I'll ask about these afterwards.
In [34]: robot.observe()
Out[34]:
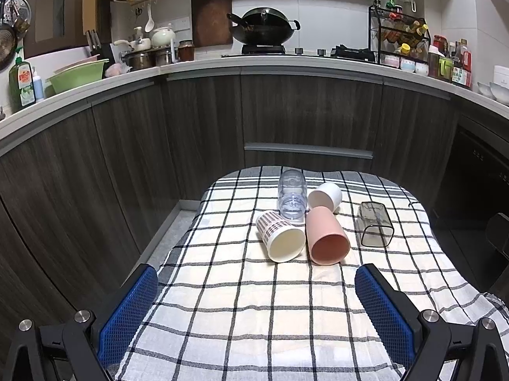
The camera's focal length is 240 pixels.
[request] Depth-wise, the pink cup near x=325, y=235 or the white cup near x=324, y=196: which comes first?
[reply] pink cup
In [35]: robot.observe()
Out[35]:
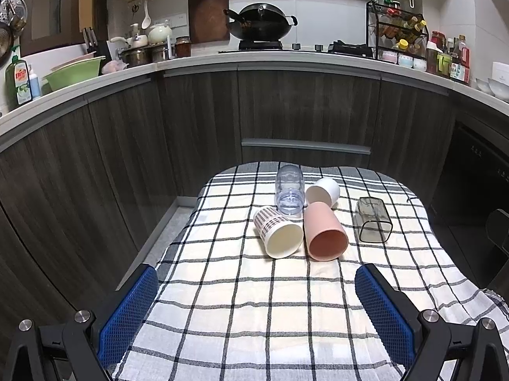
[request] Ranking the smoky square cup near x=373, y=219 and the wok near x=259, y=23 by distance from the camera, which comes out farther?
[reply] wok
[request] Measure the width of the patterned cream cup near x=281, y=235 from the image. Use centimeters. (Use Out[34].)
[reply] 6.7
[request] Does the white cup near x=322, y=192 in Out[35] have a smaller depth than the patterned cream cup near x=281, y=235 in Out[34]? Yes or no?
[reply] No
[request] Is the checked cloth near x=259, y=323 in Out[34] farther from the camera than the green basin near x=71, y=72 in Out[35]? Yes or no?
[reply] No
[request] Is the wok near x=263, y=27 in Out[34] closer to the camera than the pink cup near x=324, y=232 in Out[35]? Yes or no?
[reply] No
